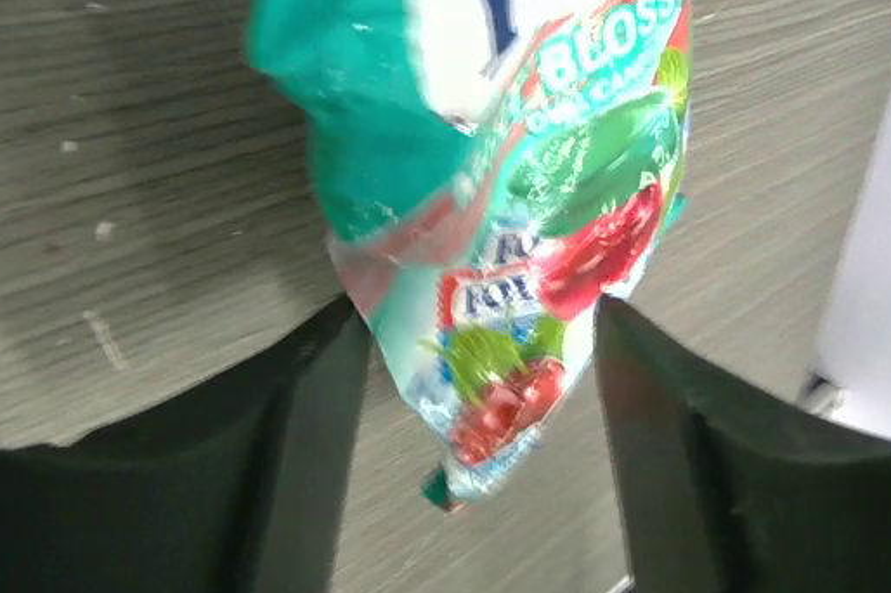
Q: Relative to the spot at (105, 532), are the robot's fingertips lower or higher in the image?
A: In the image, the robot's fingertips appear higher than the spot at (105, 532).
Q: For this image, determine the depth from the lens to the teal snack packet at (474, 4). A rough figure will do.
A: About 10 centimeters from the camera.
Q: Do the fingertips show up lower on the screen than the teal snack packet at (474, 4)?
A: Yes.
